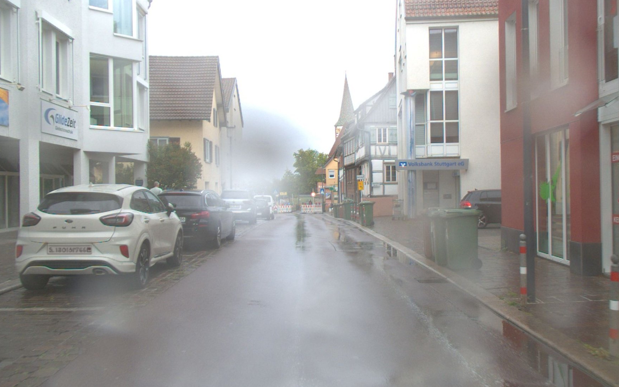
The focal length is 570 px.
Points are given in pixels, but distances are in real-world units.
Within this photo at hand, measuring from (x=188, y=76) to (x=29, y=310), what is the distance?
35.0 meters

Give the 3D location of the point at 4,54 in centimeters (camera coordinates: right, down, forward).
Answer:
(-881, -384, 1667)

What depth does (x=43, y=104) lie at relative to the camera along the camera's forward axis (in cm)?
1809

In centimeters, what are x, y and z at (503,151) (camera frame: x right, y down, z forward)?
(472, -98, 1382)

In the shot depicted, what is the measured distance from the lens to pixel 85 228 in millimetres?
8148

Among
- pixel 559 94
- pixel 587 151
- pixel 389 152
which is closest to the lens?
pixel 587 151

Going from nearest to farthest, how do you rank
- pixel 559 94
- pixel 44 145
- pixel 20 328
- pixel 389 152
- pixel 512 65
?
pixel 20 328, pixel 559 94, pixel 512 65, pixel 44 145, pixel 389 152

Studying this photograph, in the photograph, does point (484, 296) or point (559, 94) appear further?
point (559, 94)

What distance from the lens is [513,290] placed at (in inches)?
318

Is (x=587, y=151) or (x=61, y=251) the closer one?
(x=61, y=251)

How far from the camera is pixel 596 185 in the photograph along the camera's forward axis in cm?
935

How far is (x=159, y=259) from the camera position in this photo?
9.74 metres

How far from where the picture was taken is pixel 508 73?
1334cm

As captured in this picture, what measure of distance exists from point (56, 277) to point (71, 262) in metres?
0.28

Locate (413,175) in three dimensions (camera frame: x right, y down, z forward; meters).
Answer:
(4.97, -0.82, 27.28)

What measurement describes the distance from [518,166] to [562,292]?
5.23 meters

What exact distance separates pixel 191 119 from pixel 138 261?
30730mm

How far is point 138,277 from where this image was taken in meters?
8.40

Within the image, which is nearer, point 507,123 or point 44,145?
point 507,123

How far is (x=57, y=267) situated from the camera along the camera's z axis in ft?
26.5

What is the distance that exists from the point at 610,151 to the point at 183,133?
33.1 metres

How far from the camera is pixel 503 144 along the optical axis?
13766 millimetres

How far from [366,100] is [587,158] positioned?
135ft
